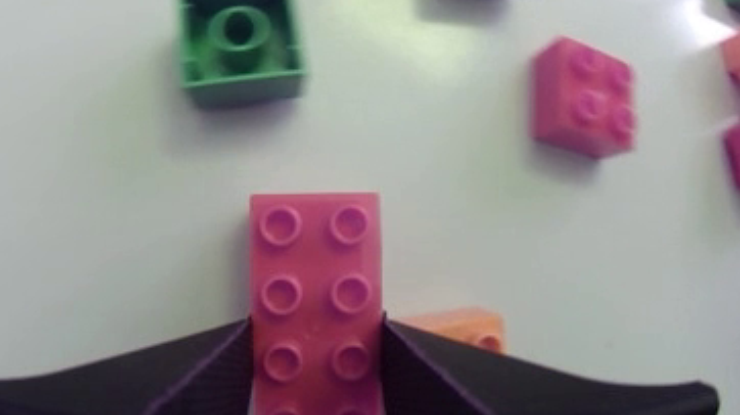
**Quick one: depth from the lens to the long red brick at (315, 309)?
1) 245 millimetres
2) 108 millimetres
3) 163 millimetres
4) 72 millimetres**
2

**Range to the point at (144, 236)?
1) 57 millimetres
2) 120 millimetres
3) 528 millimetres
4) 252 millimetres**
2

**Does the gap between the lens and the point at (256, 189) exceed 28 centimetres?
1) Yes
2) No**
2

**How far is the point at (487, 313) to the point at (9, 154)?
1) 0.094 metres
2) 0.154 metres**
2

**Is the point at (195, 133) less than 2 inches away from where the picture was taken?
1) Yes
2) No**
2

